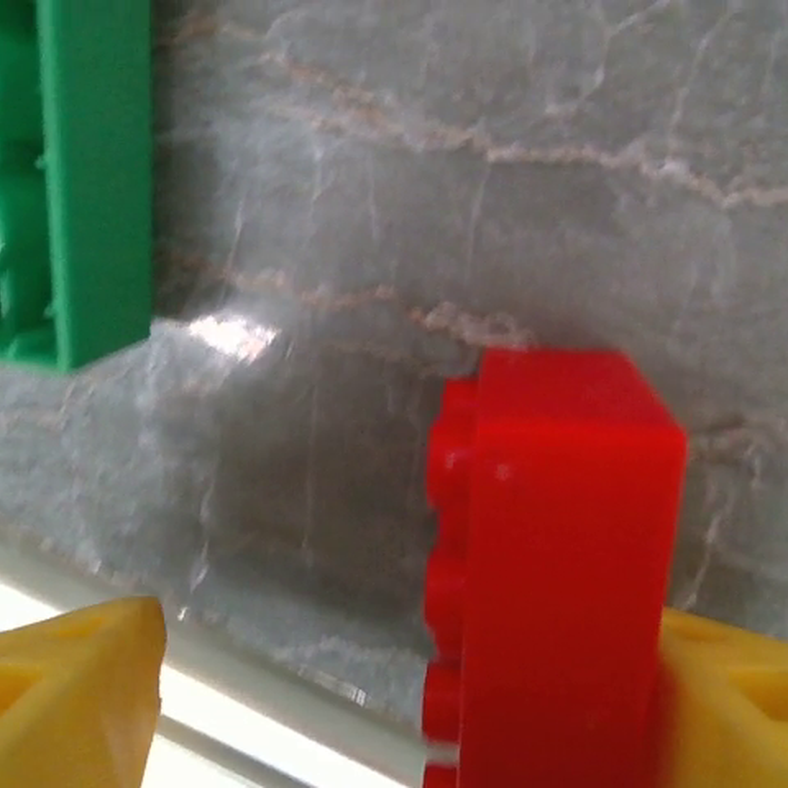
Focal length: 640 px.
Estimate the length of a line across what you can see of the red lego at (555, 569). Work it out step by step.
True size ≈ 2.4 cm
Edge pixels: (429, 568), (667, 571)
Size in pixels = √((667 − 429)² + (571 − 568)²) = 238 px
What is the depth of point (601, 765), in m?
0.07
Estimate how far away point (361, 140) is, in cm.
8.3
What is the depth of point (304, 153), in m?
0.09
